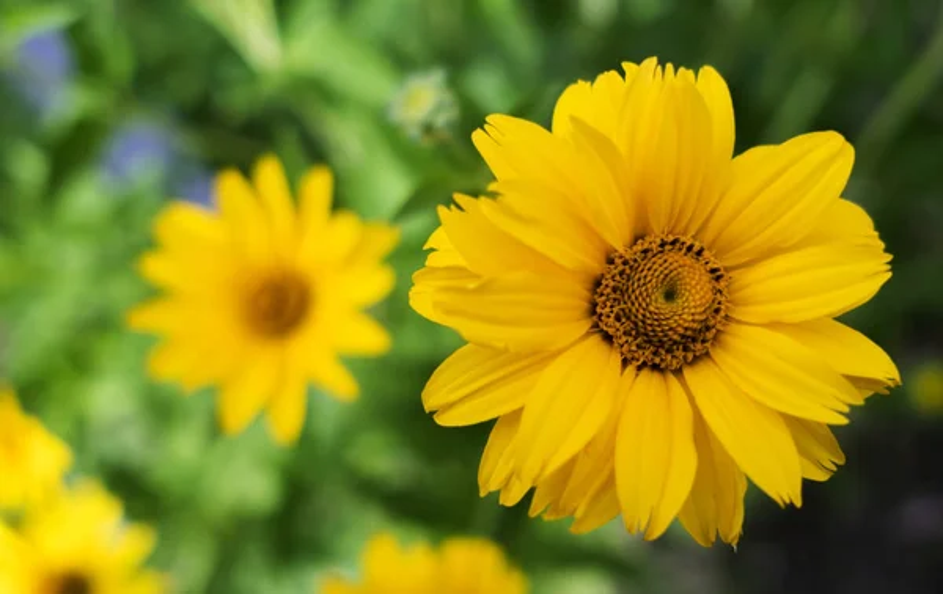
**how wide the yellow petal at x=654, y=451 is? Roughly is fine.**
1 cm.

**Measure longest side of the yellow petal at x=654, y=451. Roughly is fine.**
2 cm.

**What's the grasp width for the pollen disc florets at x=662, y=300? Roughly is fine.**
2 cm.

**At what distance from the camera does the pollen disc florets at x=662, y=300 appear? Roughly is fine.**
21 cm.

